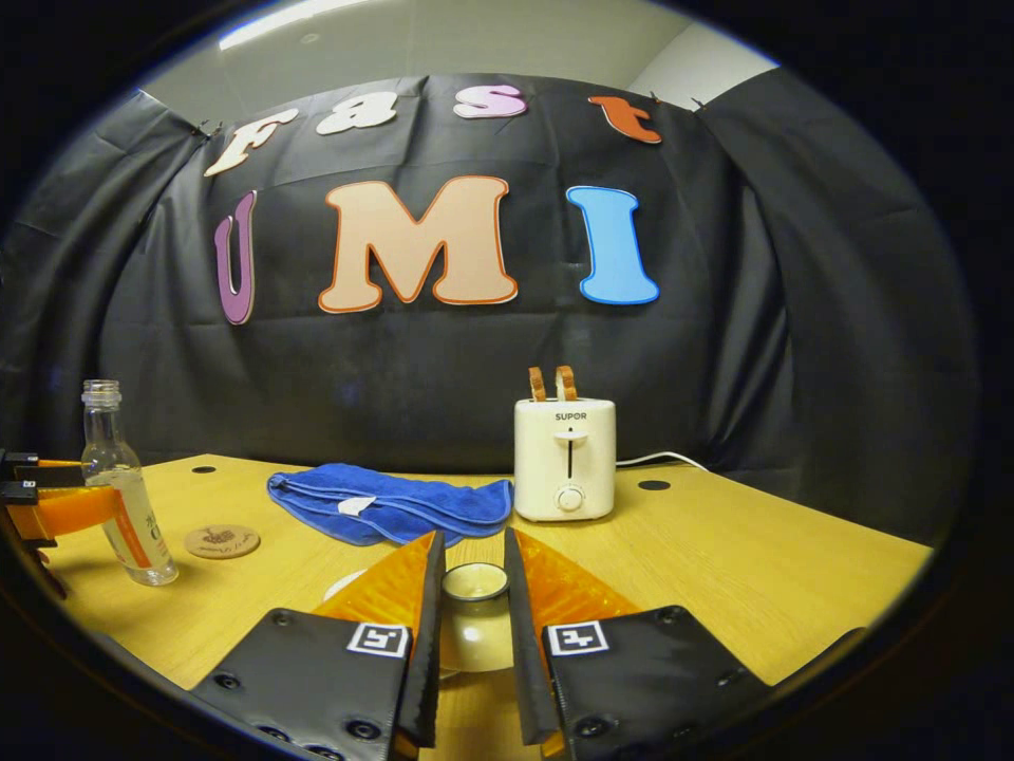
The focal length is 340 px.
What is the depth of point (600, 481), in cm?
39.4
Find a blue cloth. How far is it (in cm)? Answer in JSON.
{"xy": [393, 505], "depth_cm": 39.0}
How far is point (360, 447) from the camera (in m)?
0.643
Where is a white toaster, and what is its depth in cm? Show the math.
Pixel: (565, 458)
Opposite edges: (514, 459), (615, 459)
Apparent size = 615 - 514 = 101 px
Physical size: about 13.0 cm
Distance from the camera = focal length * physical size / apparent size = 340 * 13.0 / 101 = 43.8 cm
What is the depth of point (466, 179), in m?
0.585
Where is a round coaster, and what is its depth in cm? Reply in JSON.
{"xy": [222, 540], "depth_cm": 24.7}
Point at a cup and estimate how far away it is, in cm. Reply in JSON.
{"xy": [475, 618], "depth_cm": 8.8}
